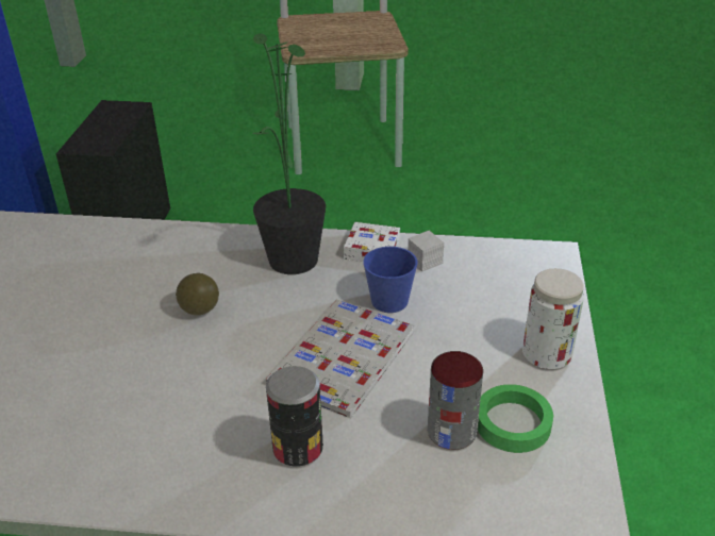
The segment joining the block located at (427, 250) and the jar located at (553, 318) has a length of 0.30m.
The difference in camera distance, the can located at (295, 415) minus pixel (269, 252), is -0.37m.
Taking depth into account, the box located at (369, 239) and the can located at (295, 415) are 0.49m apart.
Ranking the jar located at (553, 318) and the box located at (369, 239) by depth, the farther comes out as the box.
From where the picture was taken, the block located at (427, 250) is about 1.35m away.
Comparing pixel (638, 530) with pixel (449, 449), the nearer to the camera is pixel (449, 449).
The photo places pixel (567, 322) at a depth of 1.12m.
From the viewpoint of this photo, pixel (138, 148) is 2.53m away.
